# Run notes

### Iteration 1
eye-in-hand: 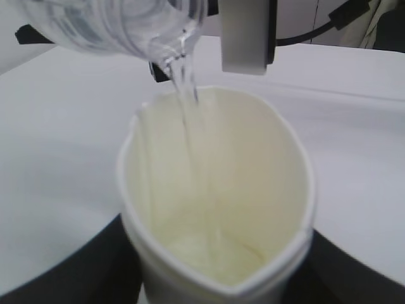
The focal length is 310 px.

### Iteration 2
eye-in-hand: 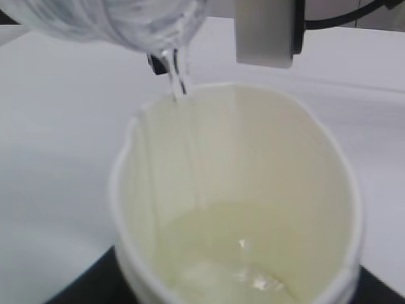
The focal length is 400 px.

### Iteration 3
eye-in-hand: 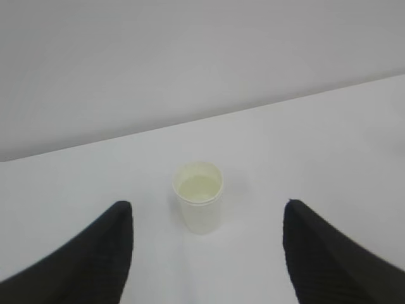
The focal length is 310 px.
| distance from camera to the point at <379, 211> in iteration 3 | 446mm |
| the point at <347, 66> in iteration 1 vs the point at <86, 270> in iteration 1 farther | the point at <347, 66> in iteration 1 |
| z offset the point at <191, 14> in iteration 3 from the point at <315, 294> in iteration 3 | 424mm |
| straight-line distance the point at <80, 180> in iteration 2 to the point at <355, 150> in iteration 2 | 223mm |
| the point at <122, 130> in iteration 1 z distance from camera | 354mm |
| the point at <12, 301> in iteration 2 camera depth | 227mm |
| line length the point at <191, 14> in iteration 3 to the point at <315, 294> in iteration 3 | 496mm |
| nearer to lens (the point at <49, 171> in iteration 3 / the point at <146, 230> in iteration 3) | the point at <146, 230> in iteration 3 |
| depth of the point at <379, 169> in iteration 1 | 293mm |
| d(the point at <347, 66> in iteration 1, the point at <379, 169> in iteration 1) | 240mm |
